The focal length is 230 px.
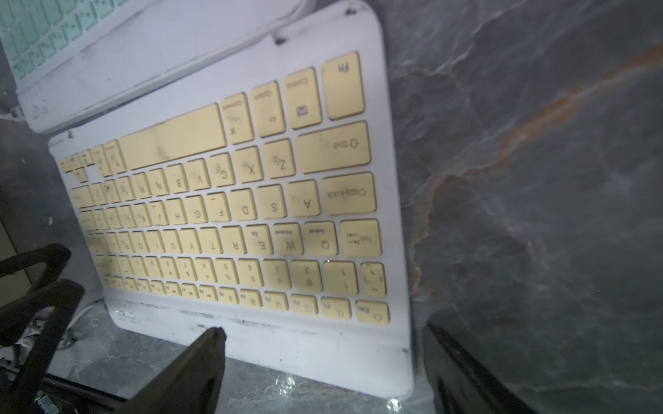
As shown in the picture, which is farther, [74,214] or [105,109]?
[74,214]

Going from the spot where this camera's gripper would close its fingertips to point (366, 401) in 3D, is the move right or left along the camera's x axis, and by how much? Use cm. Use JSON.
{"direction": "right", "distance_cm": 2.1}

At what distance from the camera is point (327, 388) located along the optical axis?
12.7 cm

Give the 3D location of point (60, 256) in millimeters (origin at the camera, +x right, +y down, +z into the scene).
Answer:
(-223, 39, 195)

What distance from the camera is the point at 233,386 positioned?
16.2cm

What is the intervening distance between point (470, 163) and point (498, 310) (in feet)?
0.165

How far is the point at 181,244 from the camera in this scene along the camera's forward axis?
0.461 feet

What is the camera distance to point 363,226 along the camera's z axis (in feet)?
0.299

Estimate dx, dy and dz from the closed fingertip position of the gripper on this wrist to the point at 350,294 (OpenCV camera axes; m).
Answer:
(0.011, -0.015, 0.006)

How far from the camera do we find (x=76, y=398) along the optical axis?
29.8cm

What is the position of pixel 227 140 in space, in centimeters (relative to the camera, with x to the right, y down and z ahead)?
(-4.5, -2.9, 10.8)

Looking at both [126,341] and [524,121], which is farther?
[126,341]

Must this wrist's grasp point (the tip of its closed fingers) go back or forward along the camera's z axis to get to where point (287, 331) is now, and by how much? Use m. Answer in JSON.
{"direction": "forward", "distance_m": 0.025}

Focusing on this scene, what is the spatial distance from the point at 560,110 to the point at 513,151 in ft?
0.045

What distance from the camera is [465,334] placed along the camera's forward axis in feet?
0.292

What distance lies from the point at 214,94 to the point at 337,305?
0.343 ft

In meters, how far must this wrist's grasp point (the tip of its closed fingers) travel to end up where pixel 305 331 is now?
0.024

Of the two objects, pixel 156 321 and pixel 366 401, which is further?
pixel 156 321

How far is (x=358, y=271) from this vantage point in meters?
0.097

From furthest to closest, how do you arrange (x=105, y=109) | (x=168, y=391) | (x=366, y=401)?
1. (x=105, y=109)
2. (x=366, y=401)
3. (x=168, y=391)

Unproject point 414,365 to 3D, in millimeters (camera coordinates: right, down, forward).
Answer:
(39, 64, 100)

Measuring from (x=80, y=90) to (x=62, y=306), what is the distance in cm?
12.7

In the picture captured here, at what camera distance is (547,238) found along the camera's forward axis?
72 mm

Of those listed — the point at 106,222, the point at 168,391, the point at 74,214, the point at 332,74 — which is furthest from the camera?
the point at 74,214

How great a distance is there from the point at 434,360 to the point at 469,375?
2.2 centimetres

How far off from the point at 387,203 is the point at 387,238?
13 mm

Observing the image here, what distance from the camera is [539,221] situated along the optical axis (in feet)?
0.236
